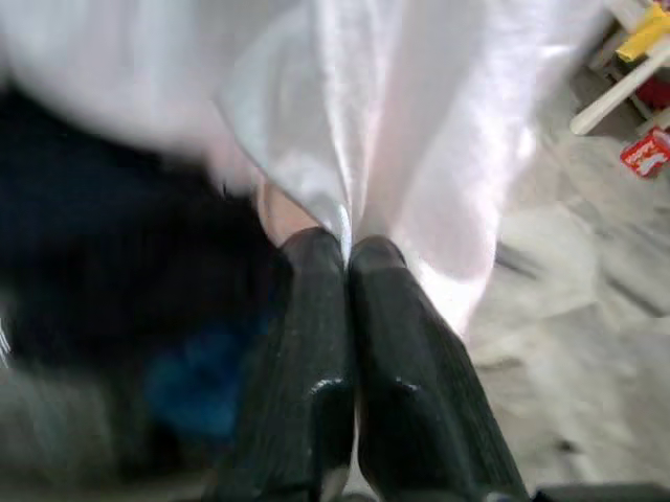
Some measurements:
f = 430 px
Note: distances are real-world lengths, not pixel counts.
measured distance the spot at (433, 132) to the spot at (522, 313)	102.2 cm
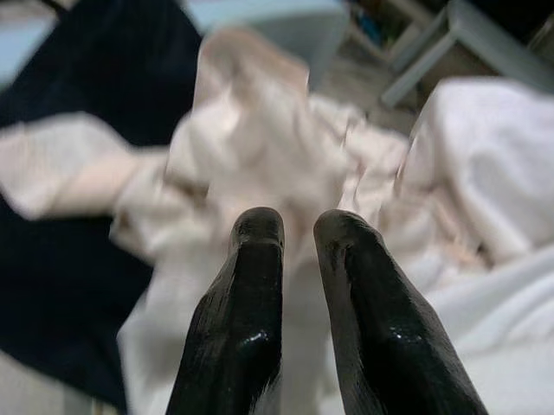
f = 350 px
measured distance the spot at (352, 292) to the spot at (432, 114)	19.5 cm
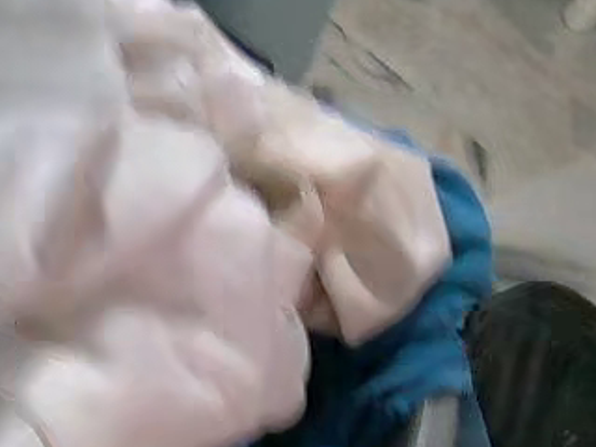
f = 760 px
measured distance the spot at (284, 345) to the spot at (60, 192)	8.0 cm
